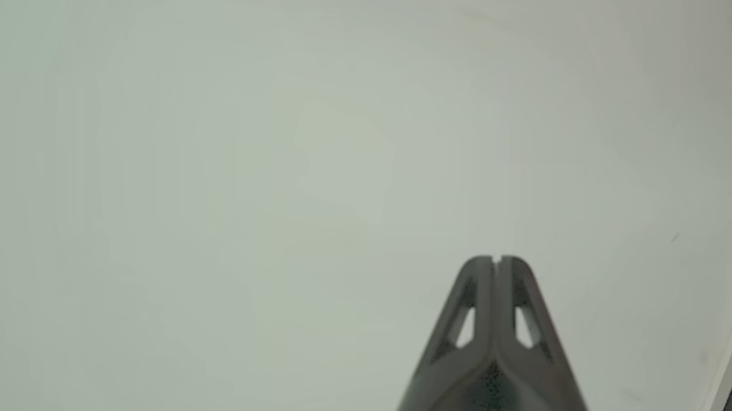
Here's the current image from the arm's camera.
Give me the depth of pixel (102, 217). 75.5 centimetres.
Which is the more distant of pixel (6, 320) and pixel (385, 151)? Pixel (6, 320).
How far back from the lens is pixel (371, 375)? 81.8 centimetres.
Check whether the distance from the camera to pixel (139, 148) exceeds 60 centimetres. Yep.
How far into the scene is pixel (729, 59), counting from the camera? 55.8 centimetres.
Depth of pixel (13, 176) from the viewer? 74.3 centimetres.
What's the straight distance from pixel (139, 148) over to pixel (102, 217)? 10.9 centimetres.
